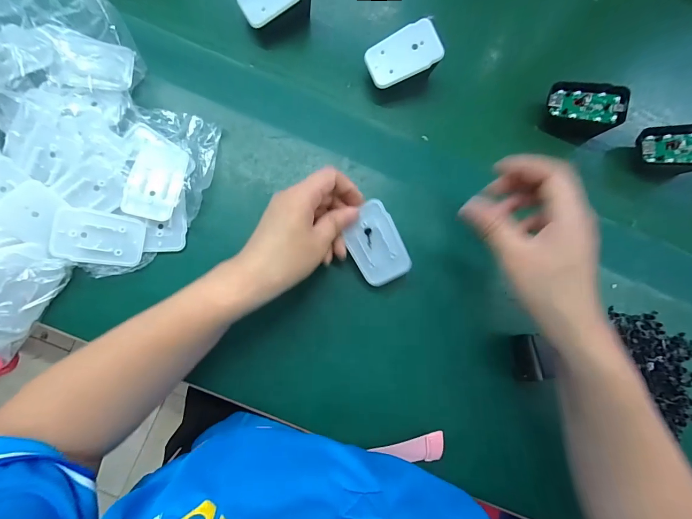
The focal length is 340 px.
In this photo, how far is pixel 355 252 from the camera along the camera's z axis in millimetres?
303

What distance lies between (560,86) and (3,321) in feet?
1.827

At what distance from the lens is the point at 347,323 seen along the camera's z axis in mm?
335

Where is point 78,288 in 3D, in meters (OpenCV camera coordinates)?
(-0.235, 0.026, 0.295)

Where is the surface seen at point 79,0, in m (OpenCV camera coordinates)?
(-0.227, -0.221, 0.285)

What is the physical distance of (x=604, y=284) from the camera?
346 mm

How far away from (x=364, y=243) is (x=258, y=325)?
125 mm

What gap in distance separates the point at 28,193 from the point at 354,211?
0.887ft

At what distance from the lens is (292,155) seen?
1.081ft

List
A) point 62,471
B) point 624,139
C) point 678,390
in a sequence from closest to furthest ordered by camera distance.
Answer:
point 62,471, point 678,390, point 624,139

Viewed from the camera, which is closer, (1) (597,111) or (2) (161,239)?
(2) (161,239)

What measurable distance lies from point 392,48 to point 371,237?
0.612 feet

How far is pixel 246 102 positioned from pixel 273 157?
63mm

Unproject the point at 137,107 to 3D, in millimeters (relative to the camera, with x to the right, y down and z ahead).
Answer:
(-194, -141, 311)

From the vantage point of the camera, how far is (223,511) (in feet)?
0.550

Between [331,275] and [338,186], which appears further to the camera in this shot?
[331,275]

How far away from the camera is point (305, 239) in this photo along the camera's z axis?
24.1cm

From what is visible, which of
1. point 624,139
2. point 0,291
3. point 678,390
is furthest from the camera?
point 624,139

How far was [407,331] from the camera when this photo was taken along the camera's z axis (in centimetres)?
34.0

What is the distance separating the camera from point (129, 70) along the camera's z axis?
0.309 metres

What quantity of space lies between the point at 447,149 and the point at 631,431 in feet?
0.887

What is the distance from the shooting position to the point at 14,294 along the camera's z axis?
0.270 meters

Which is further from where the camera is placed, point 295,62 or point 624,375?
point 295,62
